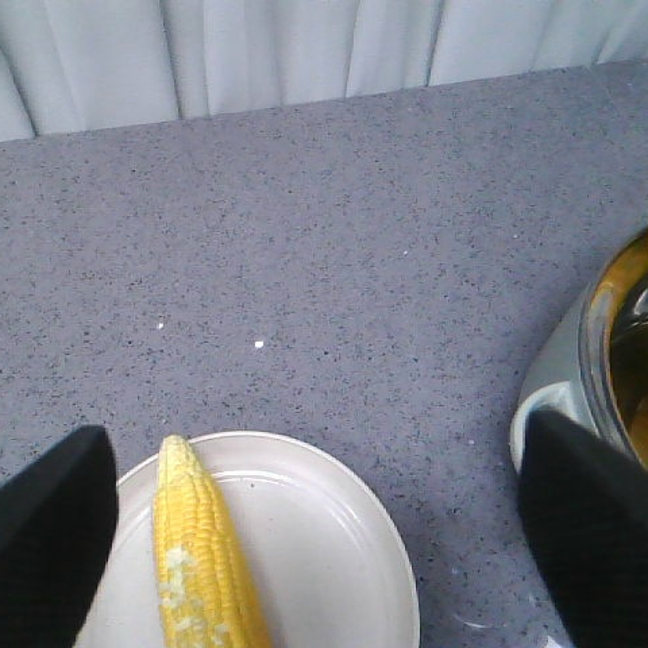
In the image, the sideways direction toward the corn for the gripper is left.
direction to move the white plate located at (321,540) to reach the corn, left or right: left
